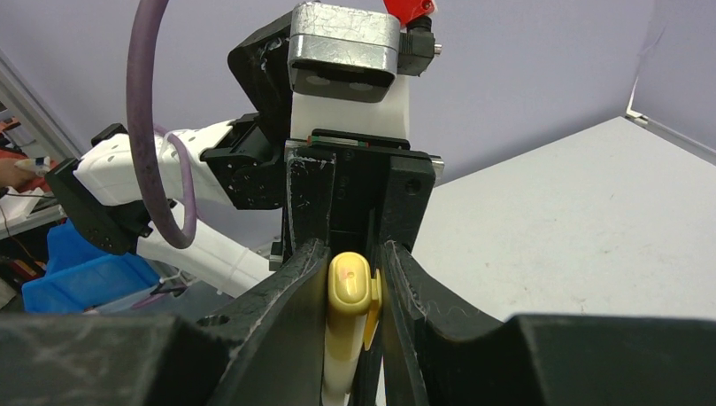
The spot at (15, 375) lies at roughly 30mm from the camera.
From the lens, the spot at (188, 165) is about 309mm away.
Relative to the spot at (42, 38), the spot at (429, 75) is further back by 202mm.
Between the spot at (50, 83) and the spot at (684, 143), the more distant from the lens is the spot at (684, 143).
